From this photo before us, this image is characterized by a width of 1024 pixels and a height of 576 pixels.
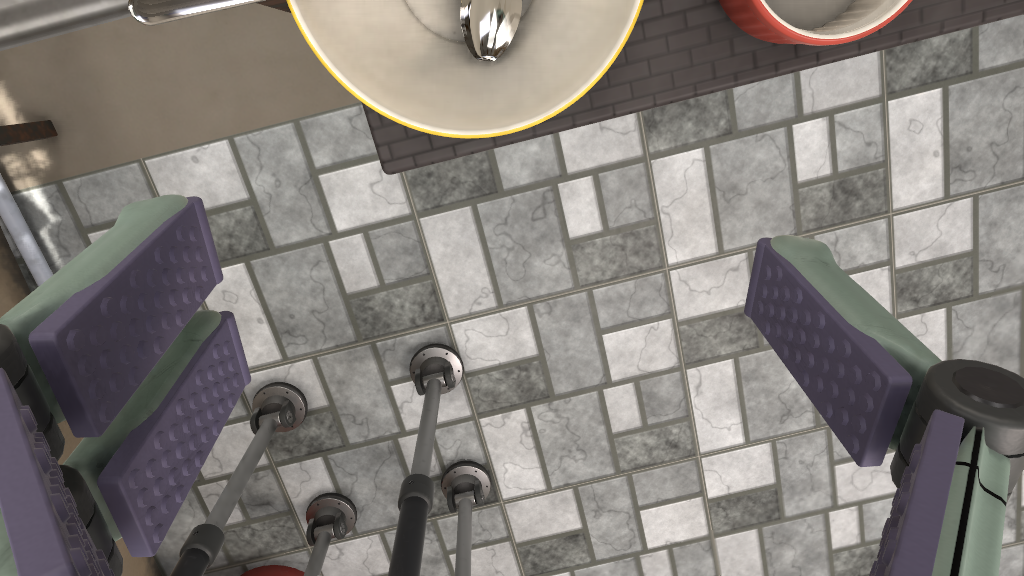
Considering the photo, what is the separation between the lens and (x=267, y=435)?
1.07m

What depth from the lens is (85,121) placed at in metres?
1.01

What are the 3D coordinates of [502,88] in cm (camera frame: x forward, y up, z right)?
(30.6, 9.5, -0.5)

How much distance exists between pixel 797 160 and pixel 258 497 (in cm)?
116.9

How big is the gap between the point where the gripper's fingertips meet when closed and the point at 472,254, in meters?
0.98

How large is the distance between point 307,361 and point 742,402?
81.9cm

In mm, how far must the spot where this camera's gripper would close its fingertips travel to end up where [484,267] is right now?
988

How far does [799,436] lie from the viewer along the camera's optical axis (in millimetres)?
1262

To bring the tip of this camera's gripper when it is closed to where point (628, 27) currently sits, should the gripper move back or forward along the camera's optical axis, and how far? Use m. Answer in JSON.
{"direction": "forward", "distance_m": 0.132}

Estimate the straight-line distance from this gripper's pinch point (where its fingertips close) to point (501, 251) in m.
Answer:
0.98

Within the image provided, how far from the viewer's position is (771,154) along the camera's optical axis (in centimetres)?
107.8

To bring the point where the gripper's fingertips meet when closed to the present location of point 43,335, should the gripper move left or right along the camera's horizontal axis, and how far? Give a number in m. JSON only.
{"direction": "left", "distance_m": 0.057}

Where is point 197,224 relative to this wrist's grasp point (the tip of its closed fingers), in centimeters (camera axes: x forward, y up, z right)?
(-1.1, 1.3, -5.6)

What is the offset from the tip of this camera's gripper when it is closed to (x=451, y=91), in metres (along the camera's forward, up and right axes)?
(0.173, 0.095, -0.025)

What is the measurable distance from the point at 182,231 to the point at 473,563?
134.2 cm

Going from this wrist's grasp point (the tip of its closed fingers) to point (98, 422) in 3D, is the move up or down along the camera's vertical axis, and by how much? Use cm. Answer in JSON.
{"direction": "down", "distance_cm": 1.8}

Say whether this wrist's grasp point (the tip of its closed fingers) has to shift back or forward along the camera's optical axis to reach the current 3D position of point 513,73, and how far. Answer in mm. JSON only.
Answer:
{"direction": "forward", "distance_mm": 177}

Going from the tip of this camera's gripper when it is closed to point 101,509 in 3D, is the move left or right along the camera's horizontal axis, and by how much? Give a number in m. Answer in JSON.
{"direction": "left", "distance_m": 0.062}

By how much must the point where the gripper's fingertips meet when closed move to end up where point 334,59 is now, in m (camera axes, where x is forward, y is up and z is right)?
(0.137, 0.097, -0.071)

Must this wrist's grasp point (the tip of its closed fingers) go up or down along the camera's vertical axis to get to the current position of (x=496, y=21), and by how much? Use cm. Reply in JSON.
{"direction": "up", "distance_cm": 12.9}
